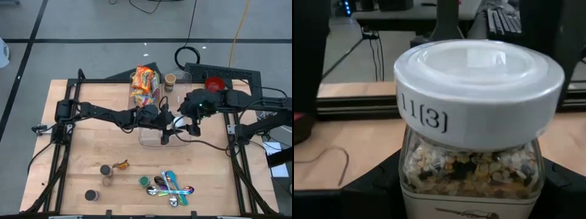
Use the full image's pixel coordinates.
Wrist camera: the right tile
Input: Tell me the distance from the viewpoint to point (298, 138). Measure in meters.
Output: 0.359 meters
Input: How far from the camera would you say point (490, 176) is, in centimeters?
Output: 5.5 centimeters
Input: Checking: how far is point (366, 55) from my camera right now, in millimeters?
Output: 3071 millimeters
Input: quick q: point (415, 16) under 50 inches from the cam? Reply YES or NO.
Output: YES
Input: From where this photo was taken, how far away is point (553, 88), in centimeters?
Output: 4.8 centimeters
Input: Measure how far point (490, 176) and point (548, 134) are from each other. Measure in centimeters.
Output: 38.2 centimeters
